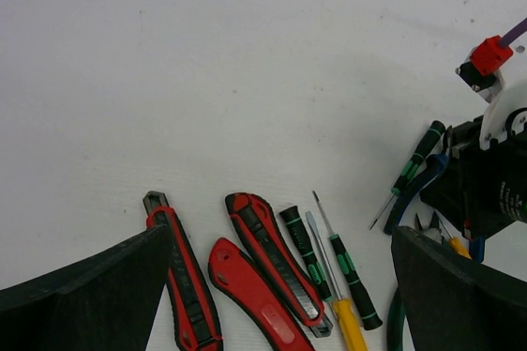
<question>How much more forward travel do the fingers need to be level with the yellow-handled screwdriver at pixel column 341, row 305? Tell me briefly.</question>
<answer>Looks like 5.5 centimeters.</answer>
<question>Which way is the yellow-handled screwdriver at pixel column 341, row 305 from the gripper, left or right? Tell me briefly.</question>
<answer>Right, no doubt.</answer>
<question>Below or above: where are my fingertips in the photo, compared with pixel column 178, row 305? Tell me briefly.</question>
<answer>In the photo, the fingertips are above pixel column 178, row 305.</answer>
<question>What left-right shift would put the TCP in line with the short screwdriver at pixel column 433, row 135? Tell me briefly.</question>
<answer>Roughly 15.7 centimeters right.</answer>
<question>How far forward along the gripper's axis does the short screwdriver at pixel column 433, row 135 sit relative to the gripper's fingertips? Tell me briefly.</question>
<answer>Something like 21.8 centimeters.</answer>
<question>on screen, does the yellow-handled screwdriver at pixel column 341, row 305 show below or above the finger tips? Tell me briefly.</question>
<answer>In the picture, the yellow-handled screwdriver at pixel column 341, row 305 is below the finger tips.</answer>
